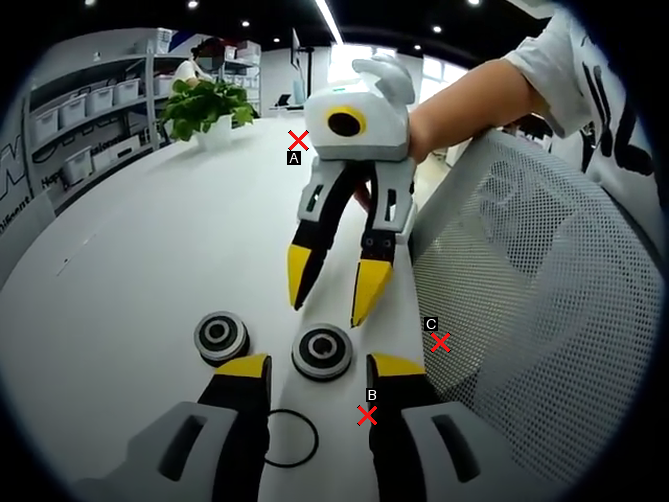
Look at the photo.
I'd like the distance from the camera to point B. 11.8 centimeters.
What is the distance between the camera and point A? 69.9 centimeters.
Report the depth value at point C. 17.0 centimeters.
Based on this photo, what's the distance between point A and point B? 78.4 centimeters.
